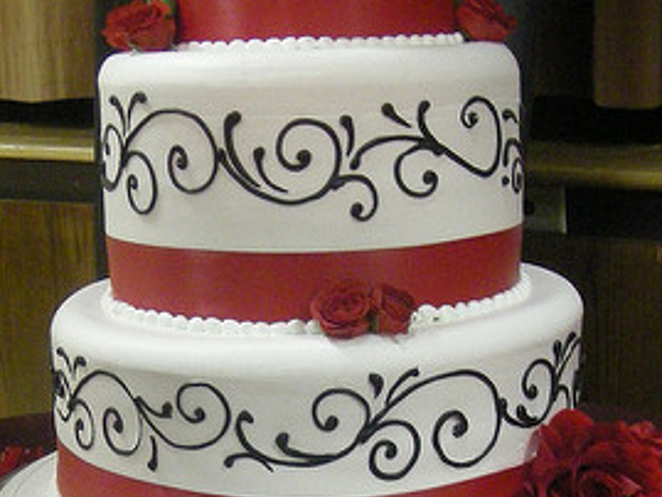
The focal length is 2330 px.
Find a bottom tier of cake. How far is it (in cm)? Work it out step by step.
Position in the image: (303, 421)
Endpoints: (57, 441), (574, 402)
Apparent size = √((574 - 57)² + (441 - 402)²) = 518 px
Actual size ≈ 26.0 cm
Distance = focal length × actual size / apparent size = 2330 × 26.0 / 518 = 116.9 cm
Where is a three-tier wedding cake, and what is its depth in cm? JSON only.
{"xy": [306, 230], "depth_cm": 116.0}
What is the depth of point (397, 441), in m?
1.159
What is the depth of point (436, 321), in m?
1.191
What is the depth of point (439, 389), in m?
1.161
